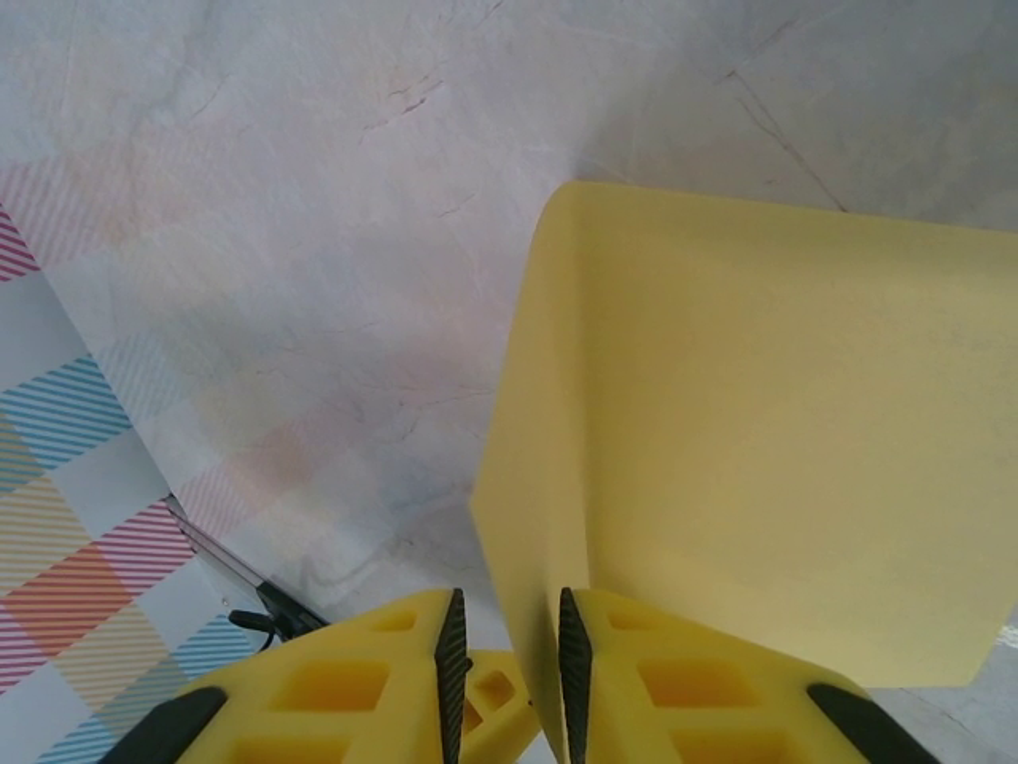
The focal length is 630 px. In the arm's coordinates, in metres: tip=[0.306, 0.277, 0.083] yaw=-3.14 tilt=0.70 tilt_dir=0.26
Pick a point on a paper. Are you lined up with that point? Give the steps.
Paper: pixel (764, 448)
Going straight down, the gripper lands at: (706, 404)
Offset right in the image ≈ 0.014 m
Offset up in the image ≈ -0.006 m
Image right, in the arm's axes = (cos(yaw), sin(yaw)) = (cos(-3.14), sin(-3.14)) = (-1.000, -0.002)
Image up, in the arm's axes = (-sin(yaw), cos(yaw)) = (0.002, -1.000)
Move = offset right × image right + offset up × image up = 0.014 × (-1.000, -0.002) + (-0.006) × (0.002, -1.000) = (-0.014, 0.006) m
New position = tip + move = (0.306, 0.277) + (-0.014, 0.006) = (0.292, 0.283) m
Length of the move = √((-0.014)² + 0.006²) = 0.015 m
Lined up (within 0.02 m)? 0.015 < 0.02, so yes
